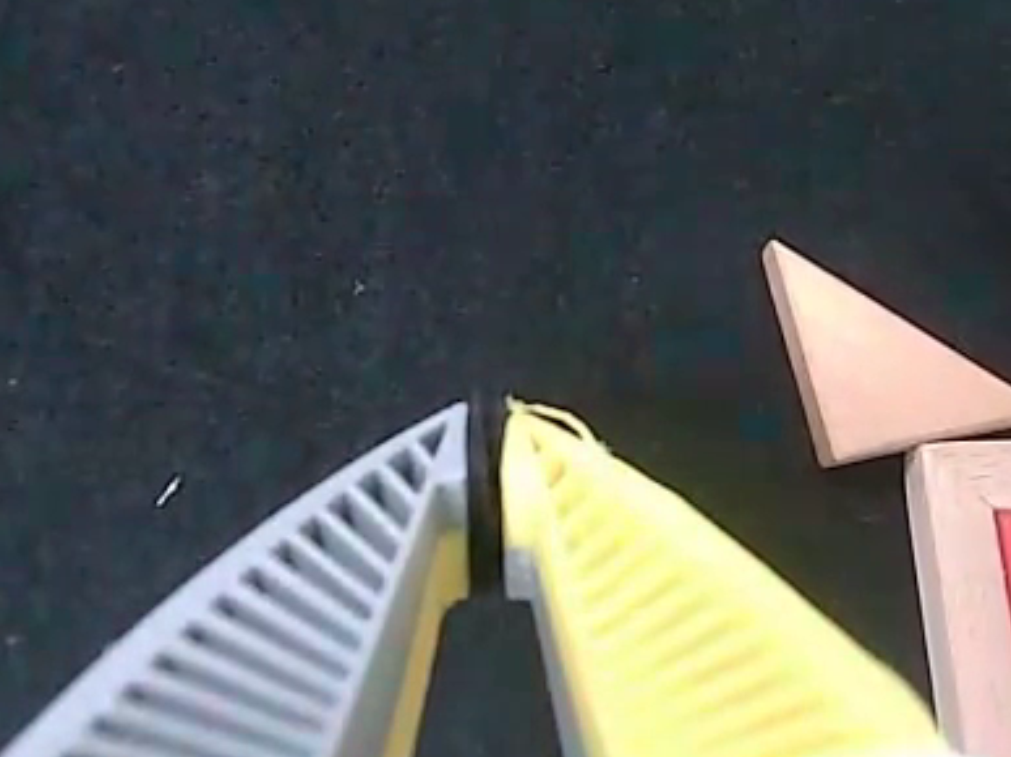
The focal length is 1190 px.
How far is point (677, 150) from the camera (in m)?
0.192
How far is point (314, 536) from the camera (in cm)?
11.4
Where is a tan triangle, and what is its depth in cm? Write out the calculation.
Location: (873, 366)
Opposite edges: (825, 465), (911, 325)
Span in the image = sqrt((911 - 825)^2 + (465 - 325)^2) = 164 px
True span ≈ 2.4 cm
Depth = focal length * true span / span in the image = 1190 * 2.4 / 164 = 17.4 cm
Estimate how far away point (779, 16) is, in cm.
20.2
